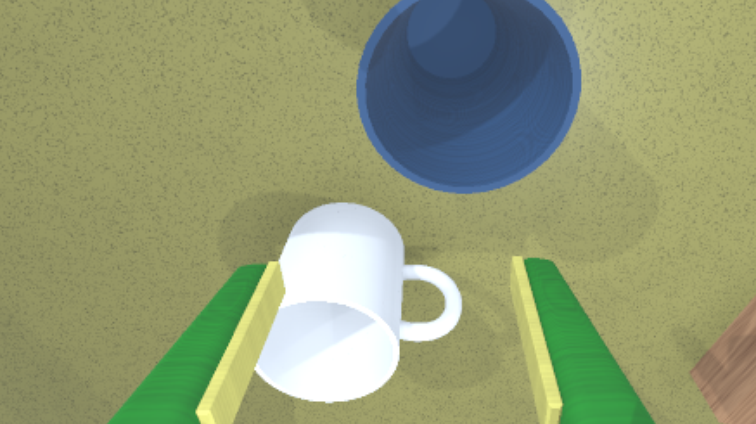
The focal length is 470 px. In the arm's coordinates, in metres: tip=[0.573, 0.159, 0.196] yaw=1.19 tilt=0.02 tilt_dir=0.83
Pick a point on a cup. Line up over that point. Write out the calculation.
Cup: at (469, 83)
Spot straight below the gripper: (408, 109)
Error right in the image ~ 0.033 m
Error up in the image ~ -0.004 m
Image right, in the arm's axes = (cos(yaw), sin(yaw)) = (cos(1.19), sin(1.19)) = (0.372, 0.928)
Image up, in the arm's axes = (-sin(yaw), cos(yaw)) = (-0.928, 0.372)
Move = error right * image right + error up * image up = 0.033 * (0.372, 0.928) + (-0.004) * (-0.928, 0.372) = (0.016, 0.029) m
Target = tip + move = (0.573, 0.159) + (0.016, 0.029) = (0.589, 0.188) m
Length of the move = sqrt(0.016**2 + 0.029**2) = 0.033 m
Lined up to begin with (within 0.02 m)? 0.033 >= 0.02, so no
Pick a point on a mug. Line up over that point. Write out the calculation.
Mug: at (336, 334)
Spot straight below the gripper: (408, 109)
Error right in the image ~ -0.056 m
Error up in the image ~ -0.162 m
Image right, in the arm's axes = (cos(yaw), sin(yaw)) = (cos(1.19), sin(1.19)) = (0.372, 0.928)
Image up, in the arm's axes = (-sin(yaw), cos(yaw)) = (-0.928, 0.372)
Move = error right * image right + error up * image up = -0.056 * (0.372, 0.928) + (-0.162) * (-0.928, 0.372) = (0.130, -0.112) m
Target = tip + move = (0.573, 0.159) + (0.130, -0.112) = (0.703, 0.047) m
Length of the move = sqrt(0.130**2 + (-0.112)**2) = 0.172 m
Lined up to begin with (within 0.02 m)? 0.172 >= 0.02, so no
